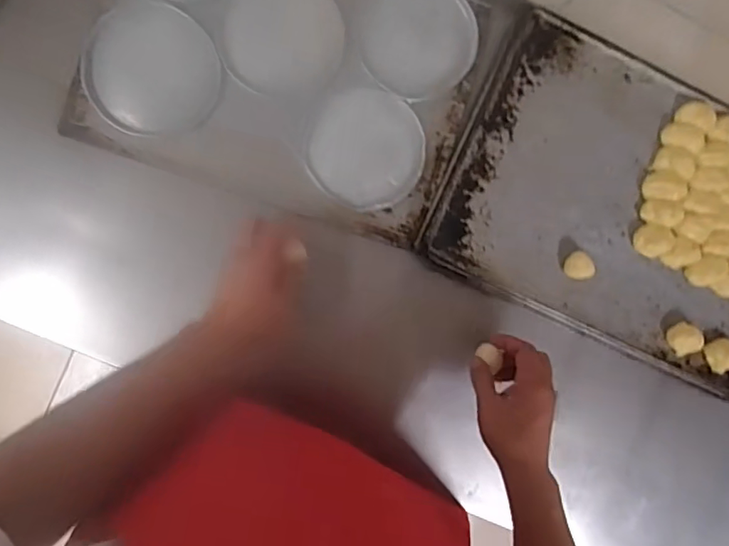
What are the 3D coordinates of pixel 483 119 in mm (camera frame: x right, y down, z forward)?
(143, -186, 638)

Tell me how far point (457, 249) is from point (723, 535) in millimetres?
542

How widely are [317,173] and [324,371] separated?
0.24 metres

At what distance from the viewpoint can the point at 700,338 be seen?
0.68m

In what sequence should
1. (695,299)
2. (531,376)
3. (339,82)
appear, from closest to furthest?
(531,376), (339,82), (695,299)

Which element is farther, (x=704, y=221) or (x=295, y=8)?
(x=704, y=221)

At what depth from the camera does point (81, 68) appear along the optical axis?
0.57m

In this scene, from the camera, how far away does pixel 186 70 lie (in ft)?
1.98

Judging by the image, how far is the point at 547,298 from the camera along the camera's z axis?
0.66 meters

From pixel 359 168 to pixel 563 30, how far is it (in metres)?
0.31

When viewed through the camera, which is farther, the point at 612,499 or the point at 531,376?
the point at 612,499

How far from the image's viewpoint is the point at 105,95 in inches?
22.94

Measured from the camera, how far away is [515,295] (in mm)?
655

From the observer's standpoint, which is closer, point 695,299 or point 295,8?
point 295,8

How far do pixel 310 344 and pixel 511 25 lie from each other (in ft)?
1.55

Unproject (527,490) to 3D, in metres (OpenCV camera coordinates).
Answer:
(0.155, 0.208, 0.515)

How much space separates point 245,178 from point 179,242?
177mm

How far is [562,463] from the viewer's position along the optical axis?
2.344 ft

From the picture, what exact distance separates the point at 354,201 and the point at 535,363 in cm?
27.8

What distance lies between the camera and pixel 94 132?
0.58m

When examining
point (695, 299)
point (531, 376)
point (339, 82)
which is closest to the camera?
point (531, 376)

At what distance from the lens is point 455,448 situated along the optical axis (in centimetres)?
69.8

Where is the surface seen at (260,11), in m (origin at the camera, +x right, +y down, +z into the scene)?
(-0.125, -0.313, 0.610)
